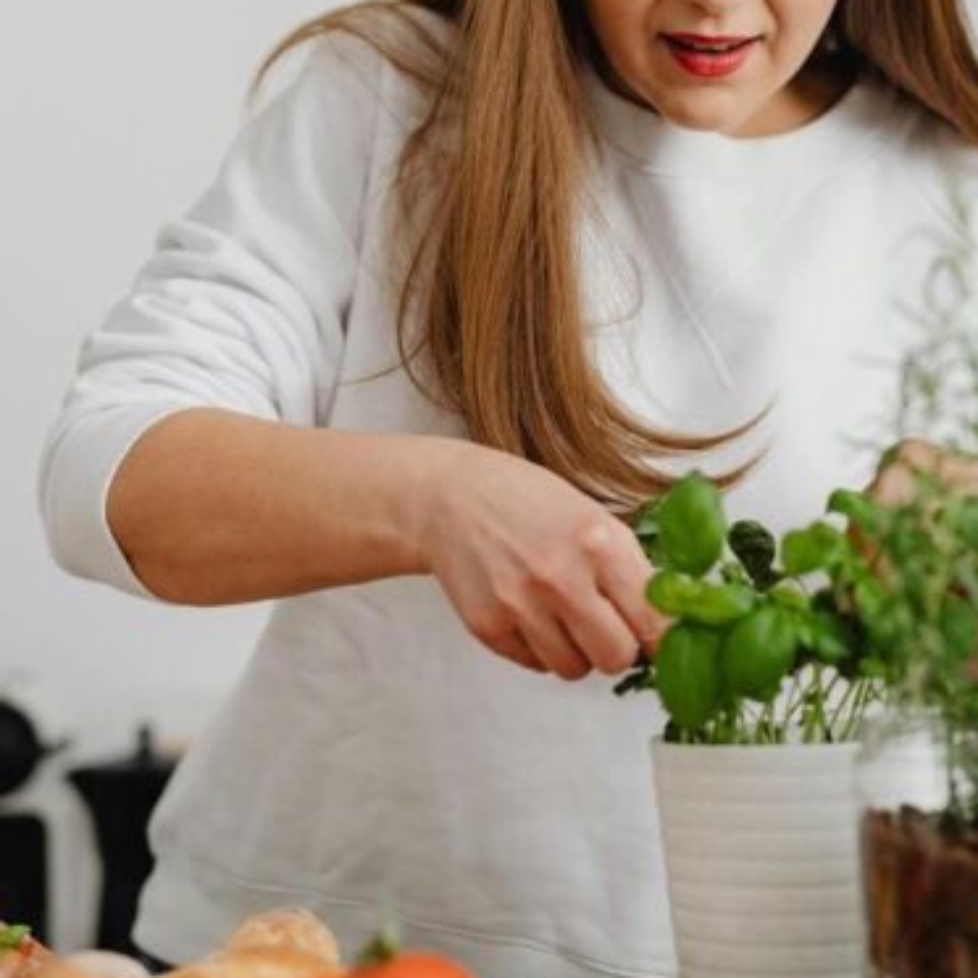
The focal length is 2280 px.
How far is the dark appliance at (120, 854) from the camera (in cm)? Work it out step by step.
Opposite edges: (144, 724), (101, 949)
True size: about 29.3 cm
Apparent size = sqrt((144 - 101)^2 + (949 - 724)^2) = 229 px
Distance from the camera = focal length * true size / apparent size = 2280 * 29.3 / 229 = 291.7 cm
